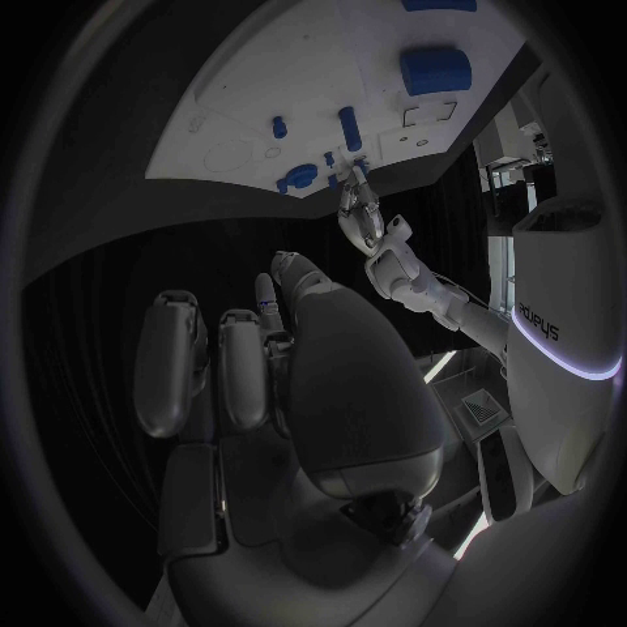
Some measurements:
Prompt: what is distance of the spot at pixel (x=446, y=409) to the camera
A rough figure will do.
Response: The spot at pixel (x=446, y=409) sits about 1.87 m away.

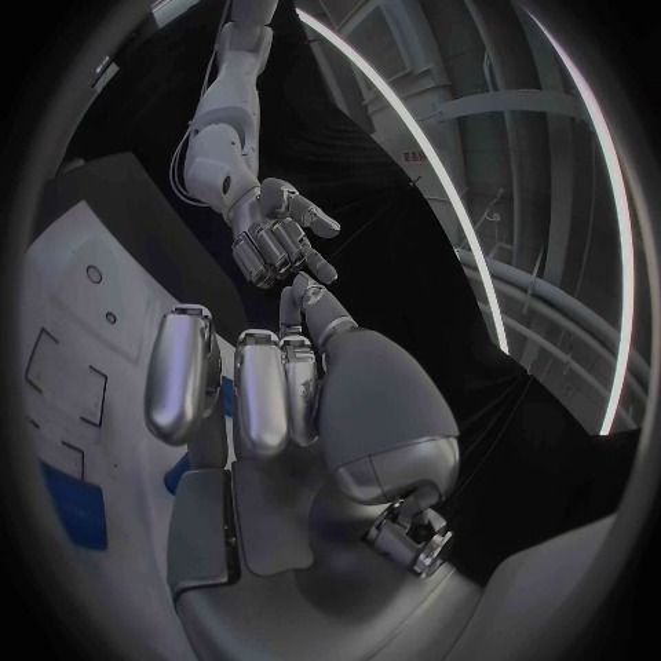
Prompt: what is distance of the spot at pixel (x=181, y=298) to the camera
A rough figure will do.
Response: The spot at pixel (x=181, y=298) sits about 0.29 m away.

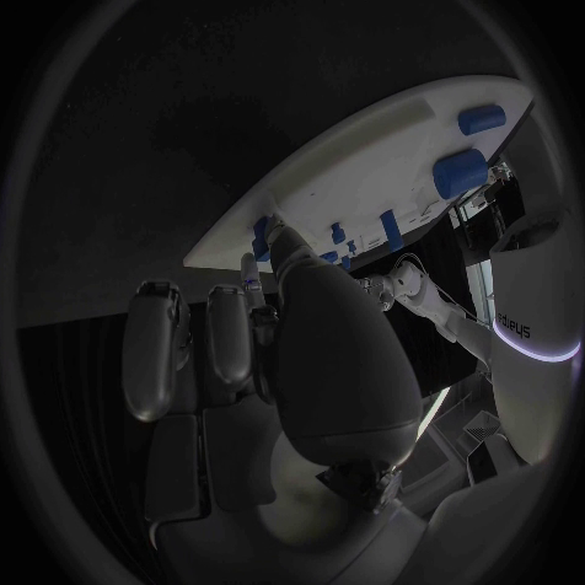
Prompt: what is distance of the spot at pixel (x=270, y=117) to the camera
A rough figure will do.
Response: The spot at pixel (x=270, y=117) sits about 0.07 m away.

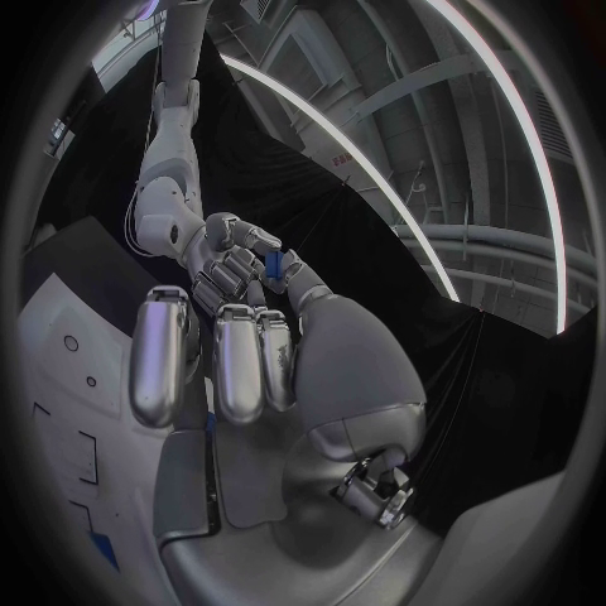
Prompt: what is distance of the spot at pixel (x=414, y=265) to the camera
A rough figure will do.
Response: The spot at pixel (x=414, y=265) sits about 0.97 m away.

